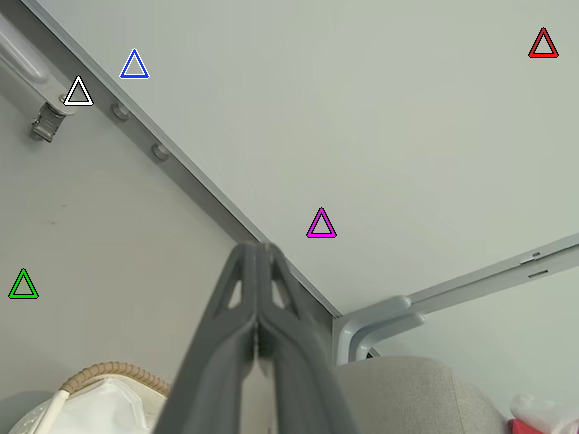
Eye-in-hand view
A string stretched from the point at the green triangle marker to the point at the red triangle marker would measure 761 mm.
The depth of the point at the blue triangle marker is 644 mm.
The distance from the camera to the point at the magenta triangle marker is 812 mm.
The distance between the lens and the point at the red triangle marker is 595 mm.
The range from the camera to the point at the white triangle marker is 701 mm.
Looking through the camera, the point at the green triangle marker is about 476 mm away.
